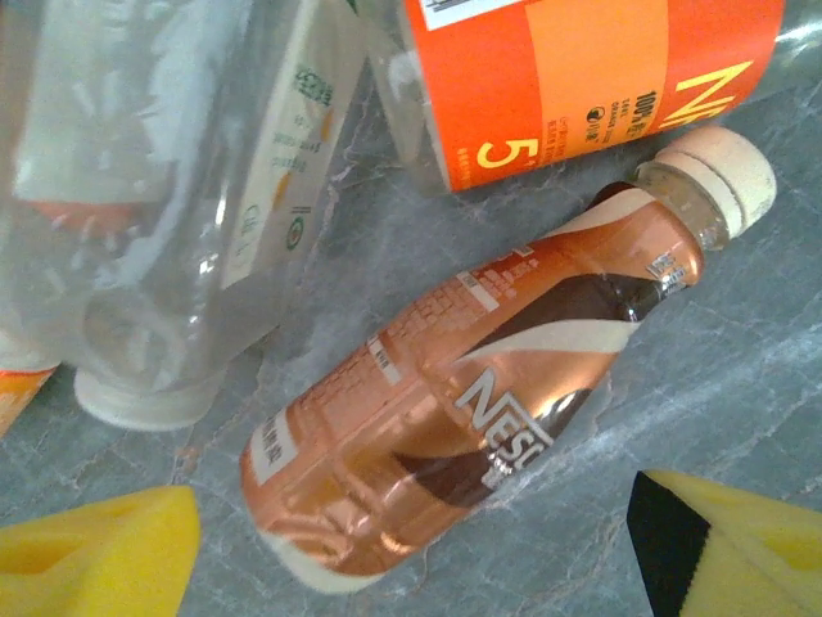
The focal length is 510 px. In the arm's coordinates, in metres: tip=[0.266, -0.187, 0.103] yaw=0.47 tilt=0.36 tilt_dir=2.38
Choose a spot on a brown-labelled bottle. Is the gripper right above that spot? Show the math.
Brown-labelled bottle: pixel (450, 424)
Going straight down, the gripper lands at: (427, 437)
Gap right in the picture ≈ 0.005 m
Gap up in the picture ≈ 0.003 m
Picture right, in the arm's axes = (cos(yaw), sin(yaw)) = (cos(0.47), sin(0.47)) = (0.892, 0.453)
Picture up, in the arm's axes = (-sin(yaw), cos(yaw)) = (-0.453, 0.892)
Move = gap right · picture right + gap up · picture up = 0.005 · (0.892, 0.453) + 0.003 · (-0.453, 0.892) = (0.003, 0.005) m
Goal = tip + move = (0.266, -0.187) + (0.003, 0.005) = (0.269, -0.182) m
Length of the move = √(0.003² + 0.005²) = 0.006 m
Lined up (within 0.02 m)? 0.006 < 0.02, so yes
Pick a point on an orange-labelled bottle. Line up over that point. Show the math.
Orange-labelled bottle: pixel (578, 77)
Going straight down, the gripper lands at: (427, 437)
Gap right in the picture ≈ 0.034 m
Gap up in the picture ≈ 0.083 m
Picture right, in the arm's axes = (cos(yaw), sin(yaw)) = (cos(0.47), sin(0.47)) = (0.892, 0.453)
Picture up, in the arm's axes = (-sin(yaw), cos(yaw)) = (-0.453, 0.892)
Move = gap right · picture right + gap up · picture up = 0.034 · (0.892, 0.453) + 0.083 · (-0.453, 0.892) = (-0.007, 0.089) m
Goal = tip + move = (0.266, -0.187) + (-0.007, 0.089) = (0.259, -0.098) m
Length of the move = √((-0.007)² + 0.089²) = 0.089 m
Lined up before the move (within 0.02 m)? 0.089 ≥ 0.02, so no
